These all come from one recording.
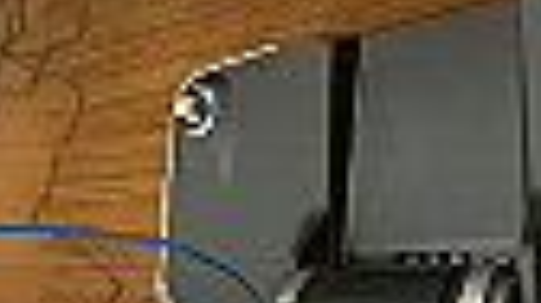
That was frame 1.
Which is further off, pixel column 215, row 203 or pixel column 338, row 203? pixel column 215, row 203
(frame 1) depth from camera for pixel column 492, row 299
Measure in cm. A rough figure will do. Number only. 34
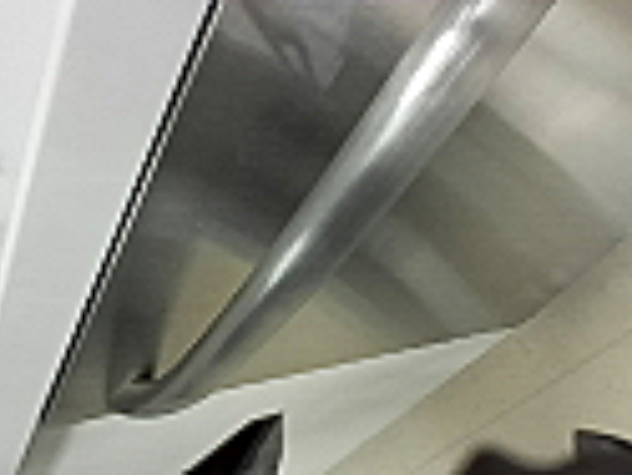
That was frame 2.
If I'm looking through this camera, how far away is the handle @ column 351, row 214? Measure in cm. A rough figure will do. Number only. 16
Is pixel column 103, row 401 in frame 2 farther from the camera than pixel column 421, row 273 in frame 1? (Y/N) N
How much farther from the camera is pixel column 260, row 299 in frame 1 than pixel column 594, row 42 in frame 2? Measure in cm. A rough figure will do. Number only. 30
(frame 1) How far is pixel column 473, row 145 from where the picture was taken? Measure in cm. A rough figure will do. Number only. 49
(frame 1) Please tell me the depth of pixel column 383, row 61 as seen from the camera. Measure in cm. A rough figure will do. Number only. 59
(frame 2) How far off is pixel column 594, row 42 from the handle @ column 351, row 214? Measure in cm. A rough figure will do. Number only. 22
